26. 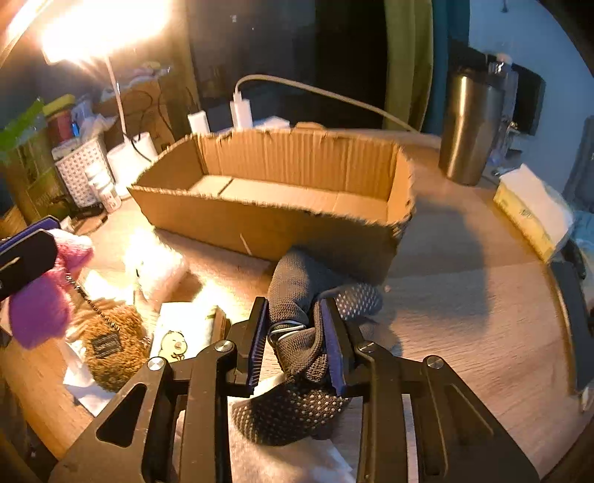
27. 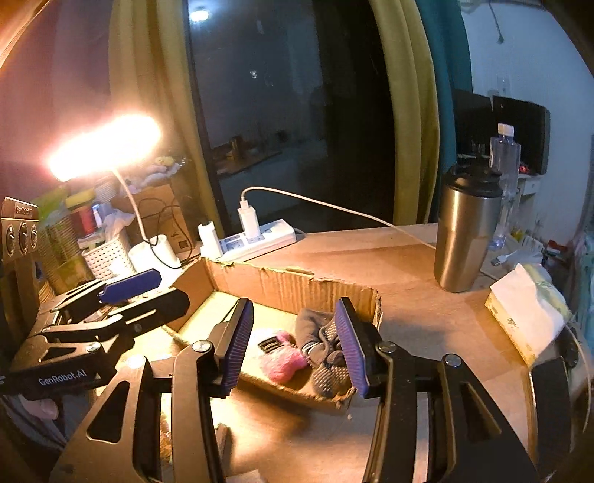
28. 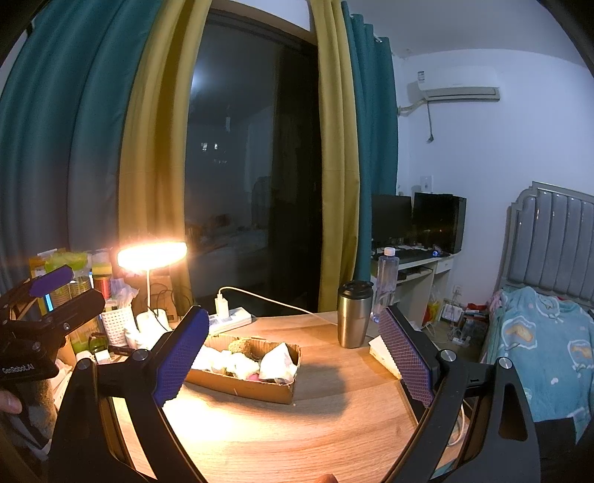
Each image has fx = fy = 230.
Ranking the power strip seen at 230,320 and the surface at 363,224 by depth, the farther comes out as the surface at 363,224.
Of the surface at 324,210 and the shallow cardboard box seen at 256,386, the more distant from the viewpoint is the surface at 324,210.
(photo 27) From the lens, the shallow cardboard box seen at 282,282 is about 27.9 cm away.
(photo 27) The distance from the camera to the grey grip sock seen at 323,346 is 21.4 cm.
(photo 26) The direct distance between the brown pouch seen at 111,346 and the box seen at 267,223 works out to 14.1 cm.
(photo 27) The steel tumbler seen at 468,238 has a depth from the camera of 21.9 cm.
